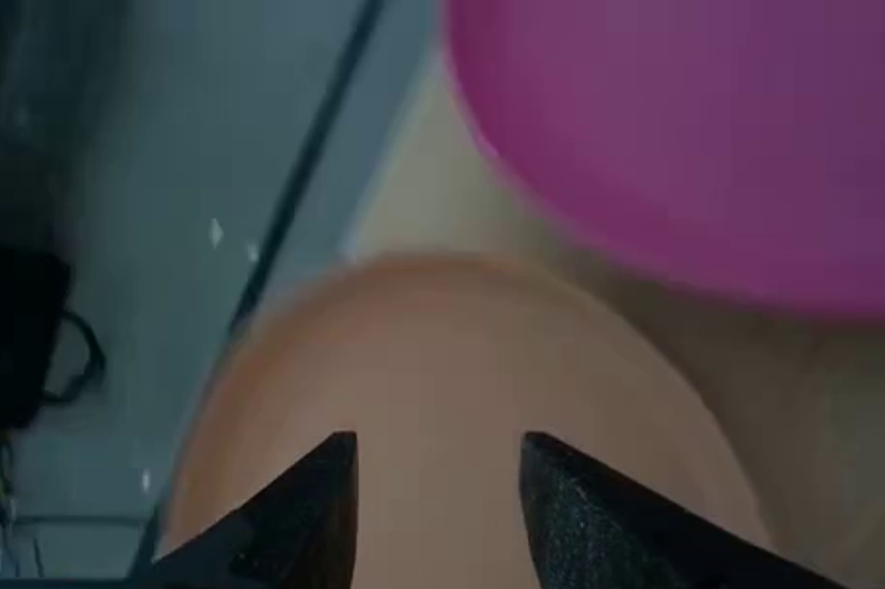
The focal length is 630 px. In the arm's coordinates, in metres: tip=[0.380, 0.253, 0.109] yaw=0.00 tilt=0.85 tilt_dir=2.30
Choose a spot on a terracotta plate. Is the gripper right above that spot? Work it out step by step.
Terracotta plate: at (445, 371)
Spot straight below the gripper: (582, 480)
Offset right in the image ~ -0.038 m
Offset up in the image ~ 0.033 m
Image right, in the arm's axes = (cos(yaw), sin(yaw)) = (cos(0.00), sin(0.00)) = (1.000, 0.000)
Image up, in the arm's axes = (-sin(yaw), cos(yaw)) = (0.000, 1.000)
Move = offset right * image right + offset up * image up = -0.038 * (1.000, 0.000) + 0.033 * (0.000, 1.000) = (-0.038, 0.033) m
Target = tip + move = (0.380, 0.253) + (-0.038, 0.033) = (0.342, 0.286) m
Distance to move = sqrt((-0.038)**2 + 0.033**2) = 0.050 m
Lined up (within 0.02 m)? 0.050 >= 0.02, so no
